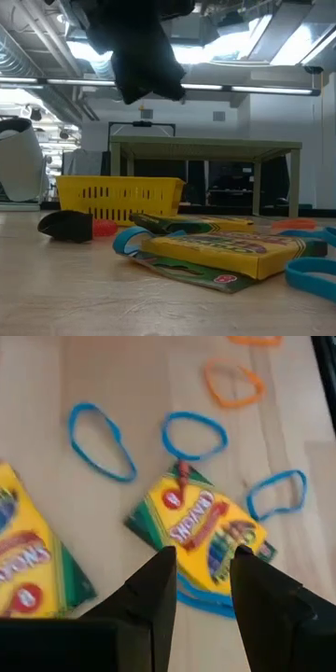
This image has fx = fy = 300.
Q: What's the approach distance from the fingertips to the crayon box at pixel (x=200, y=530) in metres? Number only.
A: 0.116
